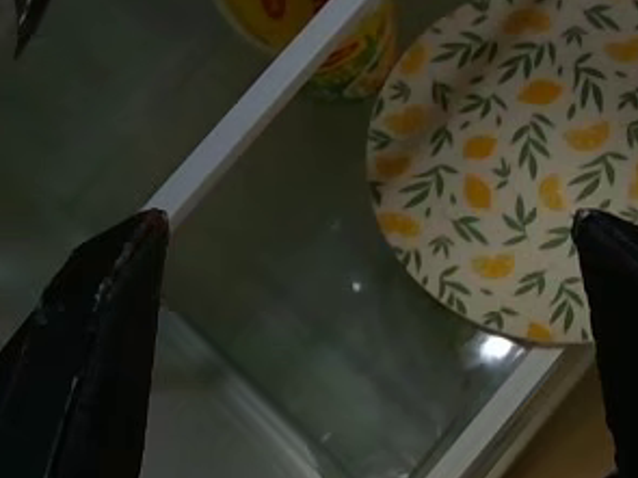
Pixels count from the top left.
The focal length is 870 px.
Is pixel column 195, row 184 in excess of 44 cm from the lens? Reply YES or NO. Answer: NO
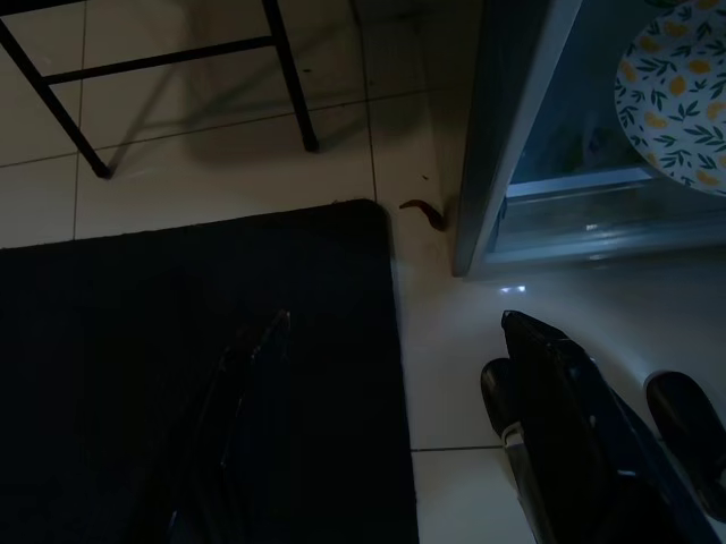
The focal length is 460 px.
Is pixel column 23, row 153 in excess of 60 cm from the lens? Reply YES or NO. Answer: YES
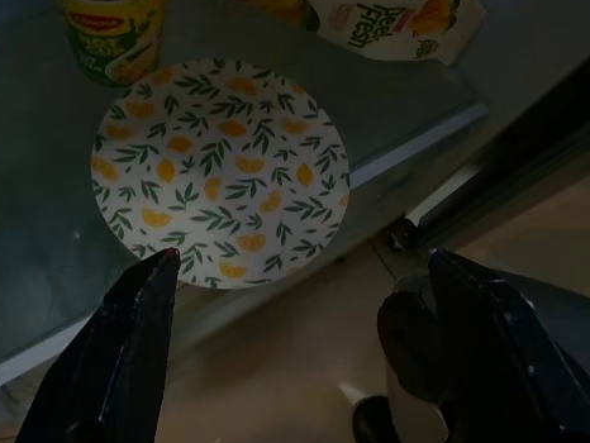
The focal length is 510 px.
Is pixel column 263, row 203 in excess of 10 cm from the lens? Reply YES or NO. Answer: YES
